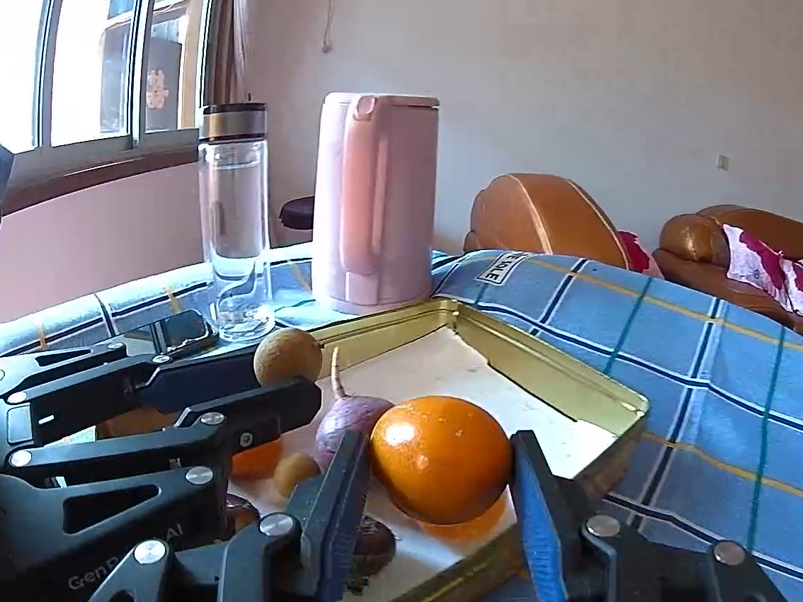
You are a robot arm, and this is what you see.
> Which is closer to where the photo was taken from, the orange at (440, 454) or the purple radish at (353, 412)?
the orange
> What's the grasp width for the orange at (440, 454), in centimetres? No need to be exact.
4 centimetres
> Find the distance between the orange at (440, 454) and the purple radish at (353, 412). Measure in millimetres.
120 millimetres
